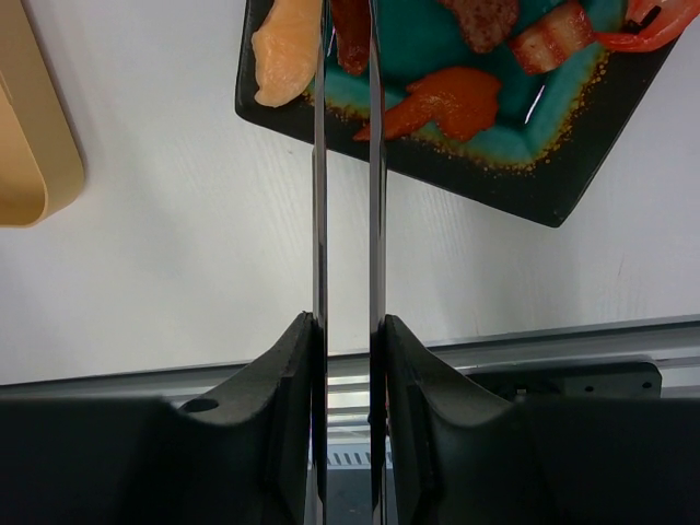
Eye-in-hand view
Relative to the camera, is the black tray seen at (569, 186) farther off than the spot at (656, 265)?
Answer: No
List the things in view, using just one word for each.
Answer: Plate, food, container, gripper, table
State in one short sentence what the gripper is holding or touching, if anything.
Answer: The gripper's long metal prongs reach over the plate, but it isn't clear whether they are touching any of the food.
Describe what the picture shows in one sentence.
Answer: A gripper with two long metal prongs extends over a dark square plate with a teal center holding several pieces of food, on a white surface with part of a tan container at the left.
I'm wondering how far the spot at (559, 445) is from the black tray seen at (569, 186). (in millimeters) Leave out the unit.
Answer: 242
